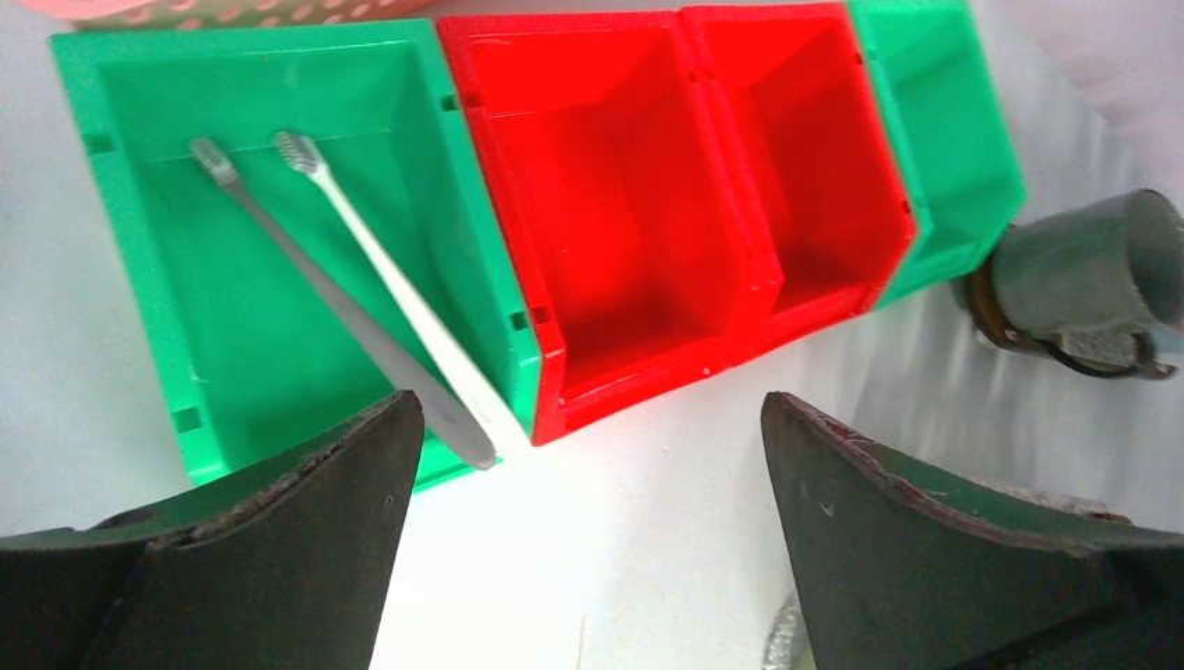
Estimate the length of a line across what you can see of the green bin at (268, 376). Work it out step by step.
True size ~ 11.9 cm
Edges: (132, 285), (481, 174)
Size in the image = sqrt((481 - 132)**2 + (285 - 174)**2) = 366 px
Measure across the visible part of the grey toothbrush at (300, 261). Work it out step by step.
True size ~ 18.3 cm
Edges: (190, 145), (492, 464)
Size in the image = sqrt((492 - 190)**2 + (464 - 145)**2) = 439 px
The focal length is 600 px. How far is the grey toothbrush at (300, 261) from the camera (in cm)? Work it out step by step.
Depth = focal length * true size / size in the image = 600 * 18.3 / 439 = 25.0 cm
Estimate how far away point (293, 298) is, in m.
0.269
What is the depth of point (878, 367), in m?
0.425
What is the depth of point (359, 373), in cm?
27.7
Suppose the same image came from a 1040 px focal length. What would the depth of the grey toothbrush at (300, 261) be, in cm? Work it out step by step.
Depth = focal length * true size / size in the image = 1040 * 18.3 / 439 = 43.4 cm
